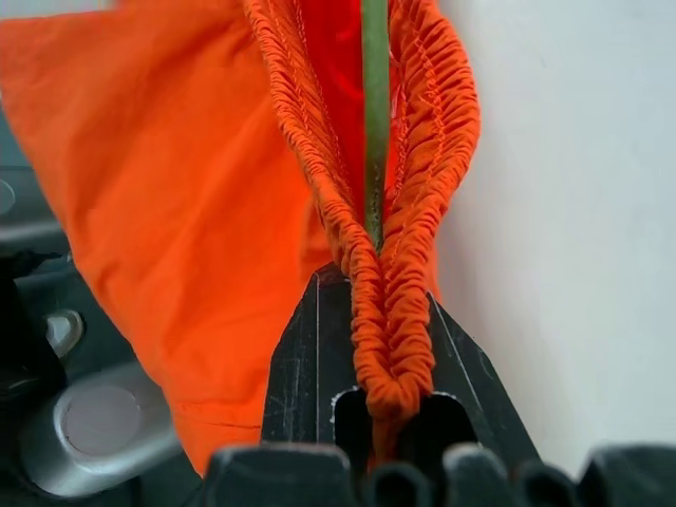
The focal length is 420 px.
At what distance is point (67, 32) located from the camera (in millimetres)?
202

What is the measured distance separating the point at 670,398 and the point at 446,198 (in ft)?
0.741

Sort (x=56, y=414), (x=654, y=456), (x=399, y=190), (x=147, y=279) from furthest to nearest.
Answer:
(x=56, y=414) > (x=147, y=279) > (x=399, y=190) > (x=654, y=456)

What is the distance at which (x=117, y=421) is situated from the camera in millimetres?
332

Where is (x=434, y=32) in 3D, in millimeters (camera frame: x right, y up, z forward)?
(24, 51, 96)

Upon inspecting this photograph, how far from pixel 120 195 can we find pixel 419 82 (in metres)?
0.154

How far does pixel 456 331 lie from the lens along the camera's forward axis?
6.5 cm

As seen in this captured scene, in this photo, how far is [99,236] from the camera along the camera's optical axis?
191mm

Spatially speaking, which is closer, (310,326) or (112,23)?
(310,326)

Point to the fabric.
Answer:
[386,316]

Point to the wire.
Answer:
(373, 107)

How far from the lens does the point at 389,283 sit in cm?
6.7

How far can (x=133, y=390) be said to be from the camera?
34.4 centimetres

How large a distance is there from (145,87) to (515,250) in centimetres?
21.4

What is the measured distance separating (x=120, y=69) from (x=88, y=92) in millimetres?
19

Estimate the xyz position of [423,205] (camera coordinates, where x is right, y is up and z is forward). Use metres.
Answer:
(0.016, 0.008, 0.073)

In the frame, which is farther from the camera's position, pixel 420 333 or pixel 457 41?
pixel 457 41

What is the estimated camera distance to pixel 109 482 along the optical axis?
327 millimetres

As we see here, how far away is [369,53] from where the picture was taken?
92 mm
